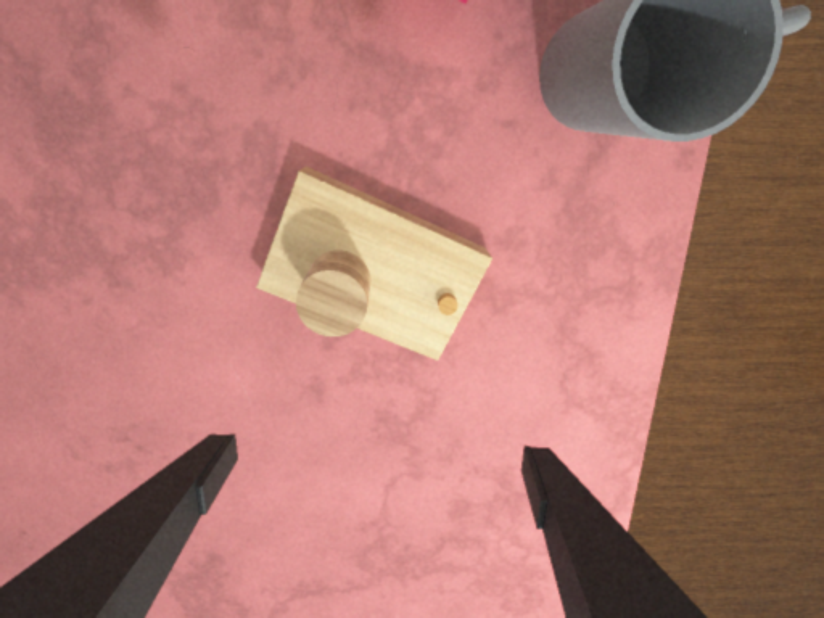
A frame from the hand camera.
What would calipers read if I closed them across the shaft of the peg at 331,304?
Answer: 1.6 inches.
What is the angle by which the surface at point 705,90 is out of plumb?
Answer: 0 degrees.
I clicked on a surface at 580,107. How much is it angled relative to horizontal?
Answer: 90 degrees.
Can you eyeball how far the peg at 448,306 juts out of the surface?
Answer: 0.3 inches.
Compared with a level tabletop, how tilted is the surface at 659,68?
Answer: 90 degrees.
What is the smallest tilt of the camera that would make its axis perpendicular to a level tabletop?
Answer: 22 degrees.
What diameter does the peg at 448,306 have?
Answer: 0.5 inches.
